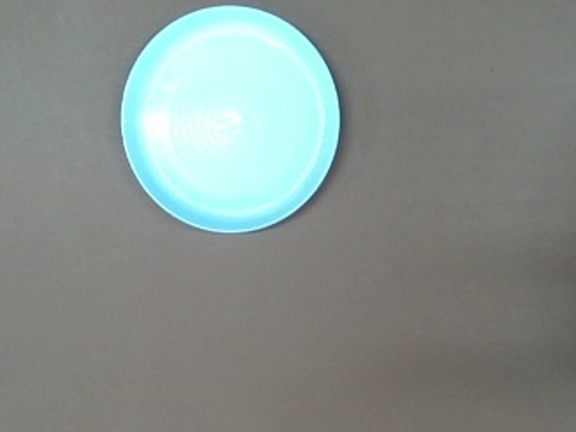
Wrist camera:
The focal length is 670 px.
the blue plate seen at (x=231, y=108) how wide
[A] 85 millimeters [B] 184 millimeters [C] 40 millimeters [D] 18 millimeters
B
